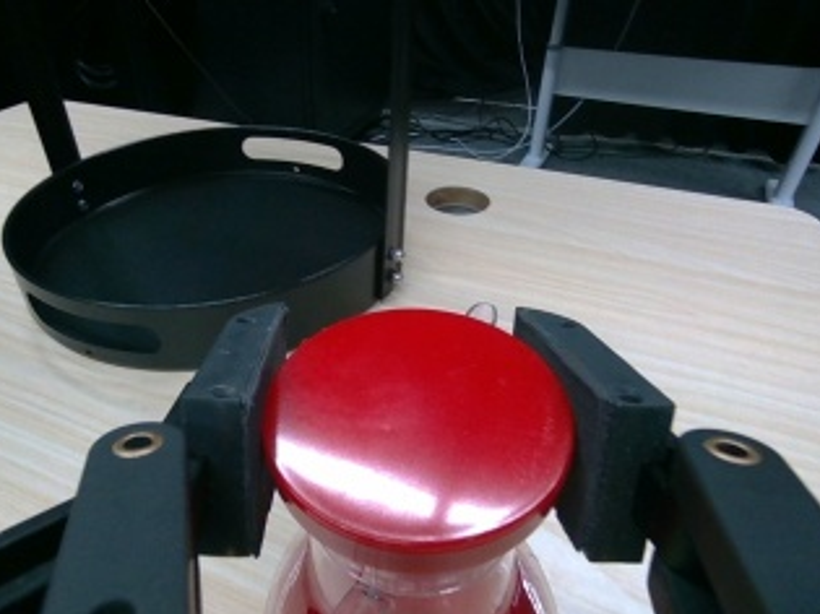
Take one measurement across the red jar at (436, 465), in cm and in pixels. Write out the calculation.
Actual size ≈ 3.6 cm
Opposite edges: (272, 465), (568, 465)
Apparent size = 568 - 272 = 296 px
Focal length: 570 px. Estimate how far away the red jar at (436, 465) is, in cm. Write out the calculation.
Depth = focal length * actual size / apparent size = 570 * 3.6 / 296 = 6.9 cm
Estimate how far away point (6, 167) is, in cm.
51.5
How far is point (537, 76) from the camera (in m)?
1.994
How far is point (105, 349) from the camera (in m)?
0.290
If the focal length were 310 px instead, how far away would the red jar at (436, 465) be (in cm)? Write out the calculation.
Depth = focal length * actual size / apparent size = 310 * 3.6 / 296 = 3.8 cm
